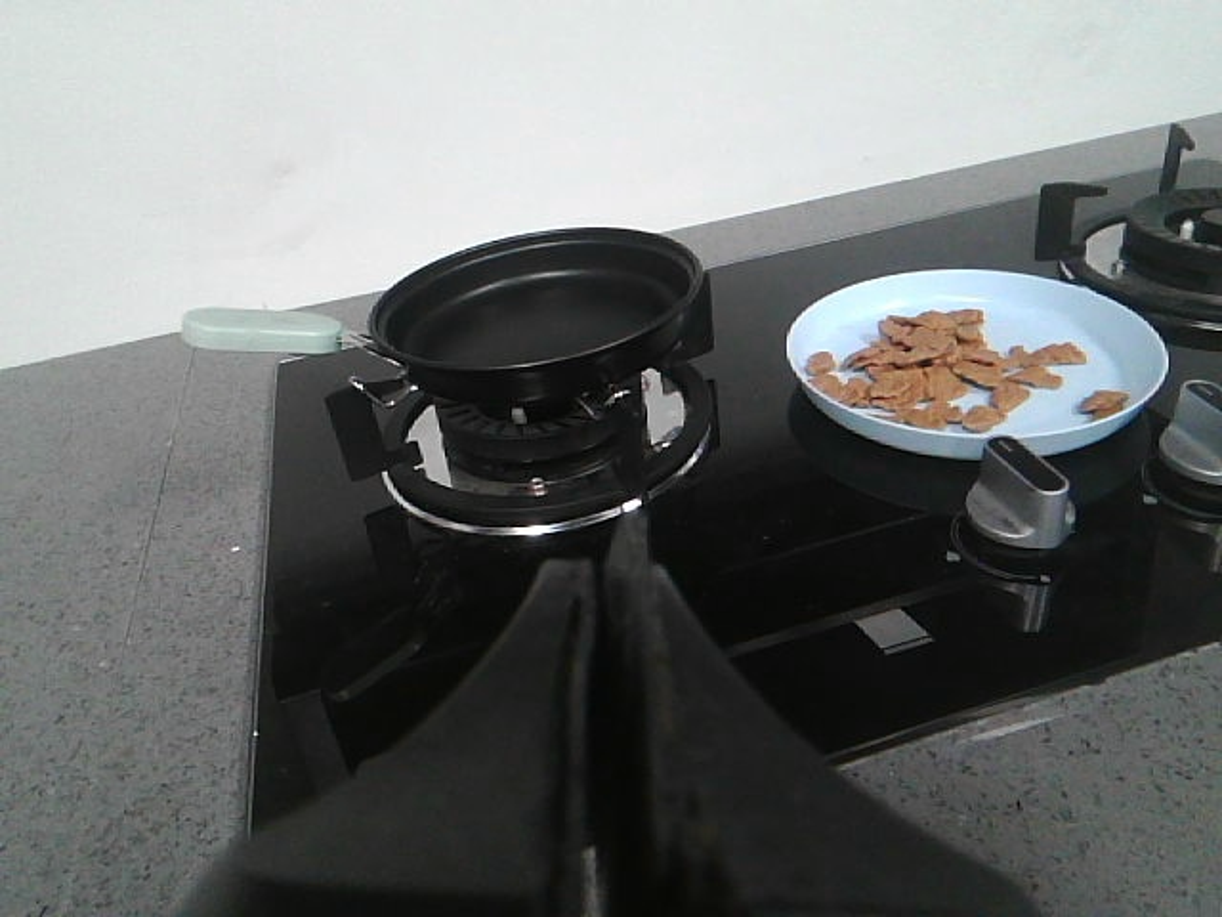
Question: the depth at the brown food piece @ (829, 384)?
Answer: 50.6 cm

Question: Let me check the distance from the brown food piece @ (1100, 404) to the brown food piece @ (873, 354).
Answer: 11.6 cm

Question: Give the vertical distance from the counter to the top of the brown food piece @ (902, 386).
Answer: 1.6 cm

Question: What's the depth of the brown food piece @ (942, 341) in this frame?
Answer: 51.5 cm

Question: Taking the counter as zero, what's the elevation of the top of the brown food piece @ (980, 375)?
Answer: 1.6 cm

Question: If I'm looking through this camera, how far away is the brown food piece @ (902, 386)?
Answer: 48.7 cm

